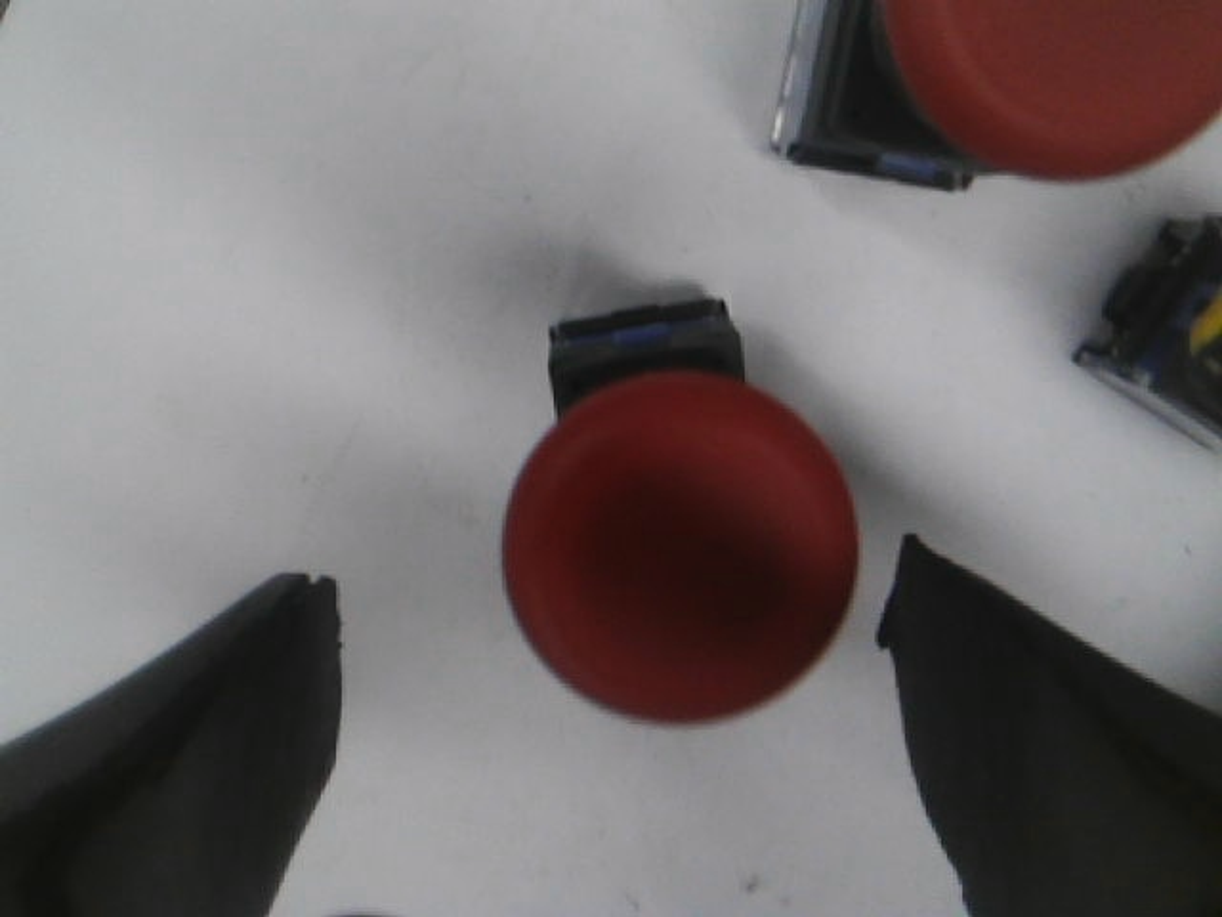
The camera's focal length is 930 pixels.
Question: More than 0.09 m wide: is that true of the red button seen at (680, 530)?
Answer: nope

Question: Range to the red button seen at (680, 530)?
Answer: 10.0 cm

